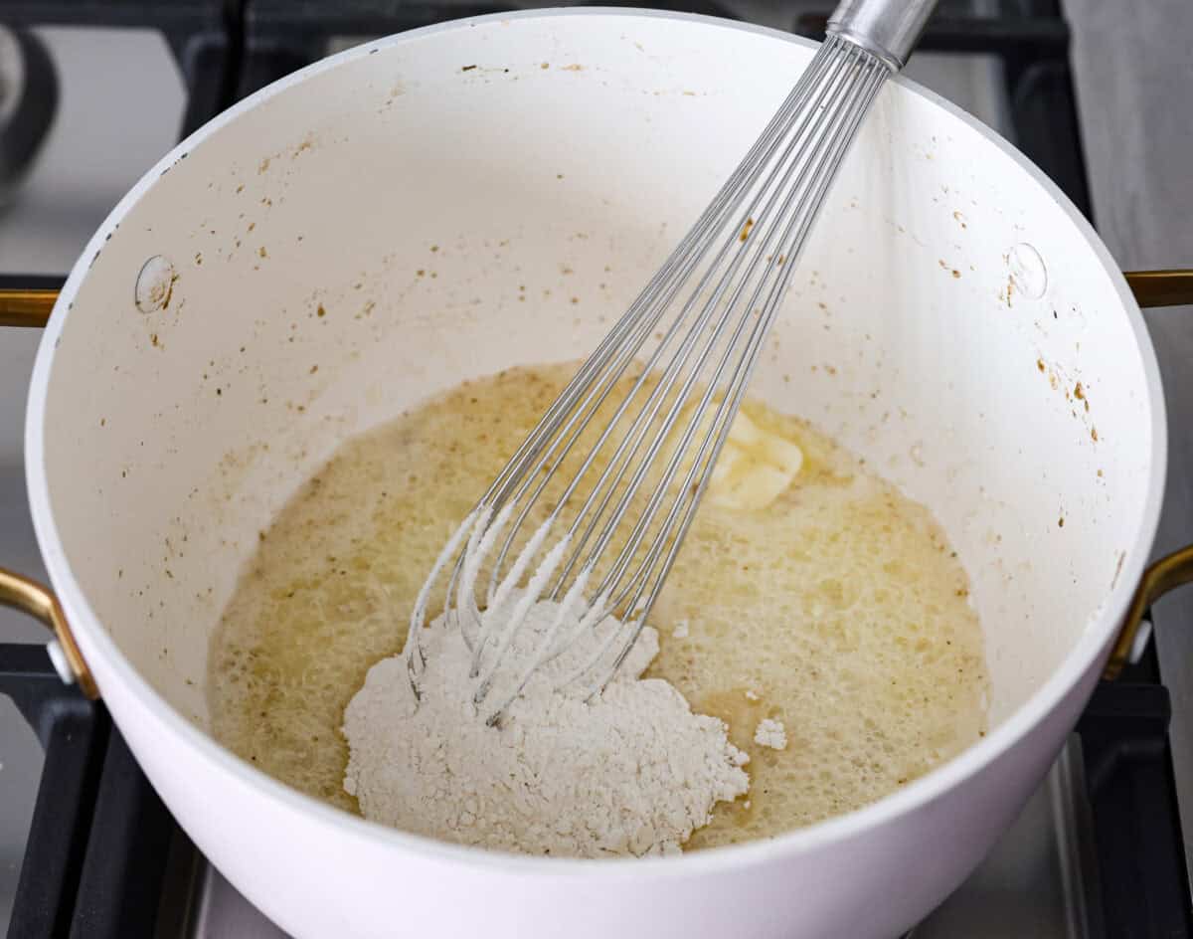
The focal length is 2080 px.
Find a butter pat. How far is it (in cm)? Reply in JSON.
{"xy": [753, 467], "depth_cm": 50.3}
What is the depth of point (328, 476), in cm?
51.2
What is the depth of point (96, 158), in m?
0.557
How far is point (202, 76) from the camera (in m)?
0.536
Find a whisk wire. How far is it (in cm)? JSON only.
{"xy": [650, 412], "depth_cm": 44.6}
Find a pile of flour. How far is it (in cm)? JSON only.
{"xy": [537, 755], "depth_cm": 44.2}
